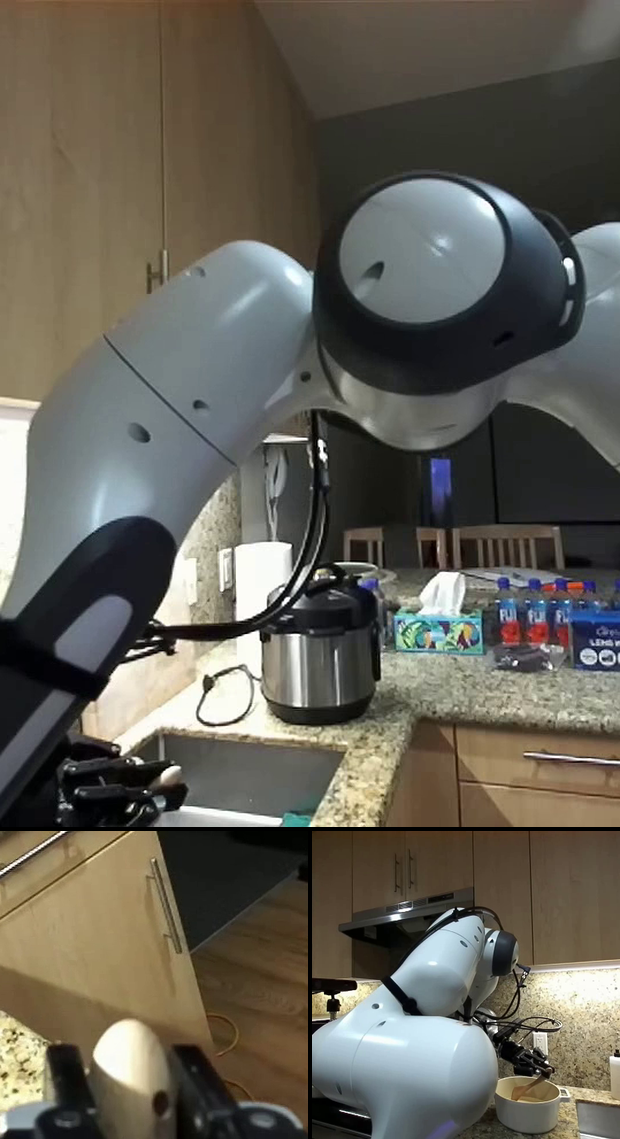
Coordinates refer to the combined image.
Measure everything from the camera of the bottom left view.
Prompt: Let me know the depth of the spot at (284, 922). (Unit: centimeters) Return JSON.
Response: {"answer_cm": 203.9}

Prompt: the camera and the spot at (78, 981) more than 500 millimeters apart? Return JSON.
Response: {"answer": true}

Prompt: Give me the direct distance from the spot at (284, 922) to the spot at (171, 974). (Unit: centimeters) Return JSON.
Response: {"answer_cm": 74.6}

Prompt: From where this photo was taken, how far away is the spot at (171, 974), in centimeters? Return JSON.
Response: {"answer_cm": 137.9}

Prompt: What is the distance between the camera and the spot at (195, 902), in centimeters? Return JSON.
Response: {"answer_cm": 222.0}

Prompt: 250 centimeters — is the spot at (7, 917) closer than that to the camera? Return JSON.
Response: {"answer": true}

